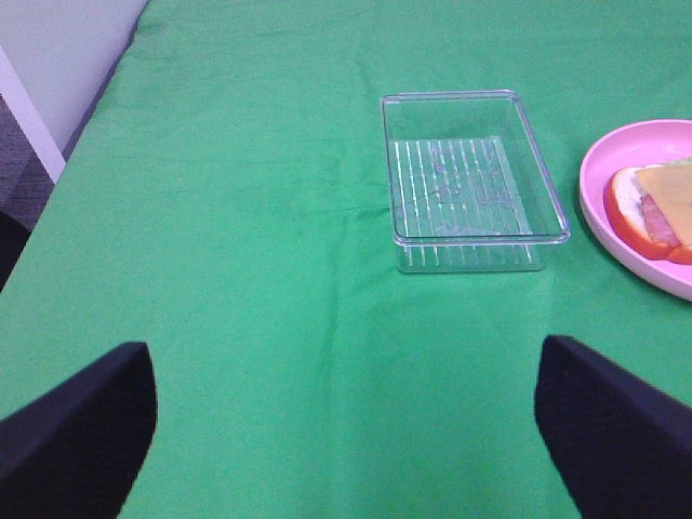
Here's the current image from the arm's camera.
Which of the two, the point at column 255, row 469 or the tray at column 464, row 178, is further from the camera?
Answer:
tray at column 464, row 178
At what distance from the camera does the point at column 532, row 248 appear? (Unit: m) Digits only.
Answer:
0.425
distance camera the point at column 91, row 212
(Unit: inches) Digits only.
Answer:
19.5
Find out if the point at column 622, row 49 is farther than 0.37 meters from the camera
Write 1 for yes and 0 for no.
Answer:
1
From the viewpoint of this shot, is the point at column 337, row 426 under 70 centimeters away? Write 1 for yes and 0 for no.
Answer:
1
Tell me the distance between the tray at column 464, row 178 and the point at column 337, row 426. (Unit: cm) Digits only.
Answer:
26.7
